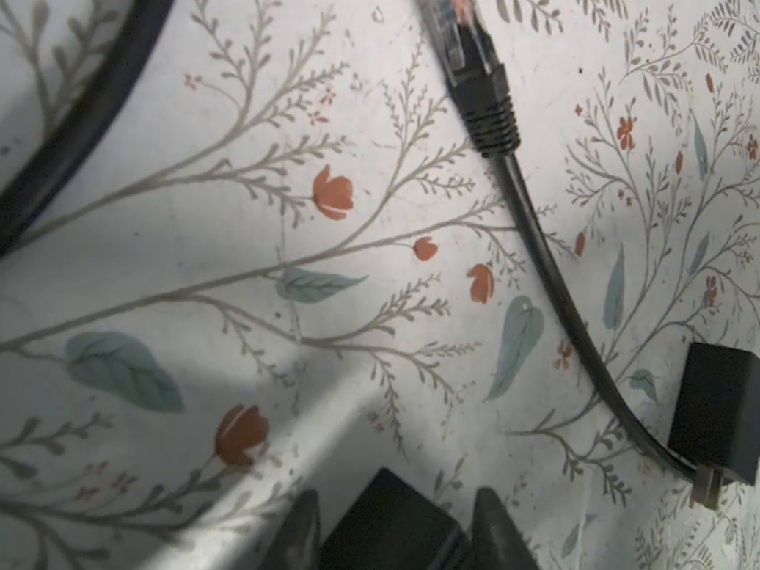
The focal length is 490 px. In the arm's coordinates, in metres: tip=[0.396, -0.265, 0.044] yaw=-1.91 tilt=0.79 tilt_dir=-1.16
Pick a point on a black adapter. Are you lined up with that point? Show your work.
Black adapter: at (725, 393)
Spot straight below the gripper: (320, 472)
Gap right in the picture ~ 0.190 m
Gap up in the picture ~ -0.008 m (measured in the arm's xy plane; from this camera angle, the point appears above the landing spot)
Picture right, in the arm's axes = (cos(yaw), sin(yaw)) = (cos(-1.91), sin(-1.91)) = (-0.333, -0.943)
Picture up, in the arm's axes = (-sin(yaw), cos(yaw)) = (0.943, -0.333)
Move = gap right * picture right + gap up * picture up = 0.190 * (-0.333, -0.943) + (-0.008) * (0.943, -0.333) = (-0.071, -0.177) m
Target = tip + move = (0.396, -0.265) + (-0.071, -0.177) = (0.325, -0.442) m
Length of the move = sqrt((-0.071)**2 + (-0.177)**2) = 0.191 m
Lined up (within 0.02 m)? 0.191 >= 0.02, so no
